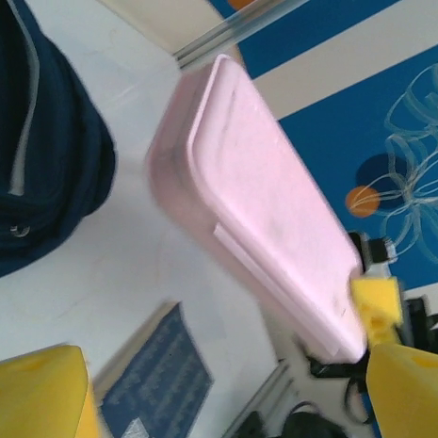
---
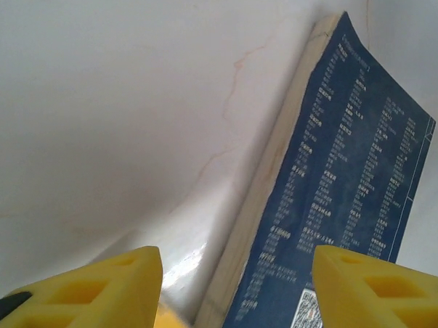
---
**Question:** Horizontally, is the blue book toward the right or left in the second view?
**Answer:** Right.

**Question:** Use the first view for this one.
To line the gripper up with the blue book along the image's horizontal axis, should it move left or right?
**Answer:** Left.

